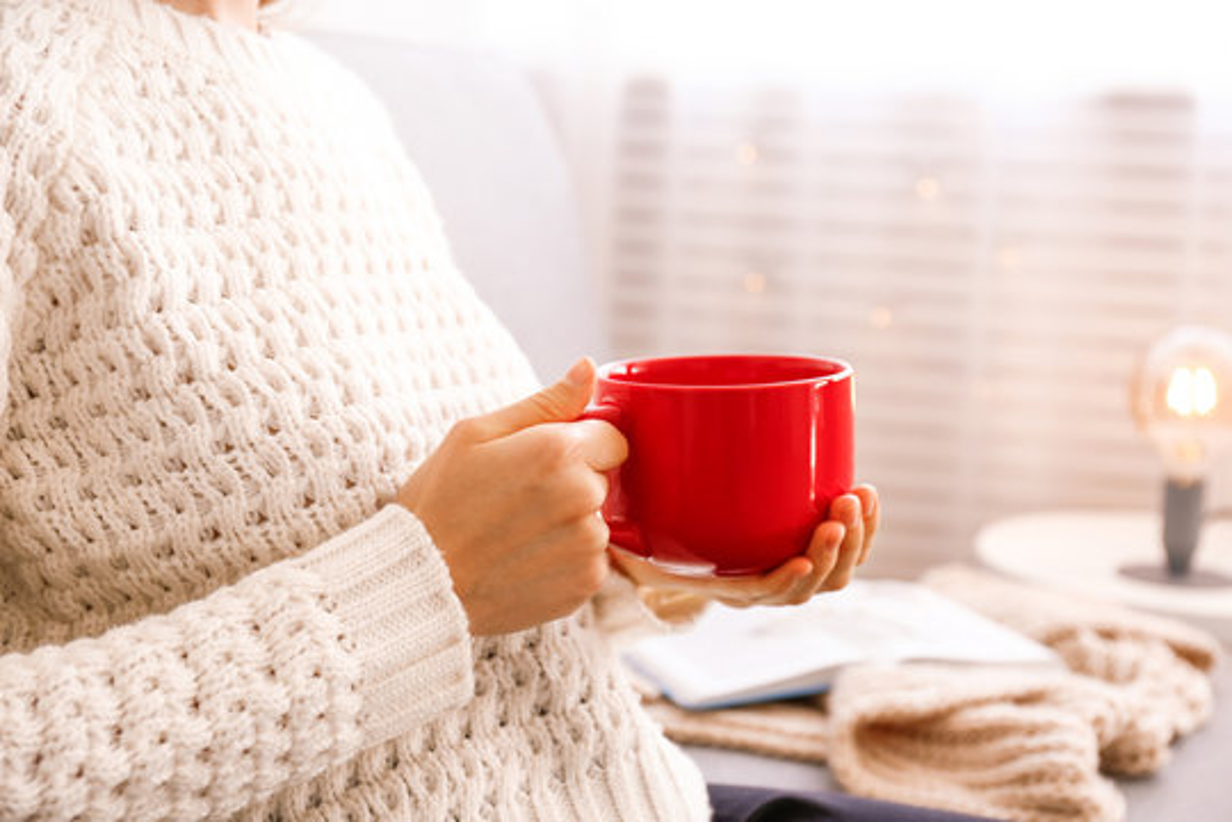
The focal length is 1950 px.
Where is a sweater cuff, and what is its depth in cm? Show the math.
Location: (398, 619)
Edge pixels: (370, 519), (425, 720)
Span in the image = √((425 - 370)² + (720 - 519)²) = 208 px
Actual span ≈ 8.8 cm
Distance from the camera = focal length · actual span / span in the image = 1950 · 8.8 / 208 = 82.5 cm
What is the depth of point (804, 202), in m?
1.82
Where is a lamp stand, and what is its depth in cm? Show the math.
Location: (1182, 521)
Edge pixels: (1178, 576), (1185, 480)
Span in the image = √((1185 - 1178)² + (576 - 480)²) = 96 px
Actual span ≈ 7.7 cm
Distance from the camera = focal length · actual span / span in the image = 1950 · 7.7 / 96 = 156.4 cm
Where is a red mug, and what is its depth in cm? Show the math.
Location: (726, 457)
Edge pixels: (610, 489), (852, 425)
Span in the image = √((852 - 610)² + (489 - 425)²) = 250 px
Actual span ≈ 10.4 cm
Distance from the camera = focal length · actual span / span in the image = 1950 · 10.4 / 250 = 81.1 cm
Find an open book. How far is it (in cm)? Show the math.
Location: (822, 645)
Edge pixels: (630, 663), (1046, 649)
Span in the image = √((1046 - 630)² + (663 - 649)²) = 416 px
Actual span ≈ 28.0 cm
Distance from the camera = focal length · actual span / span in the image = 1950 · 28.0 / 416 = 131.2 cm
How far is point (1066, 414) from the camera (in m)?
1.79
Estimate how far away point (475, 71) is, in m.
1.46
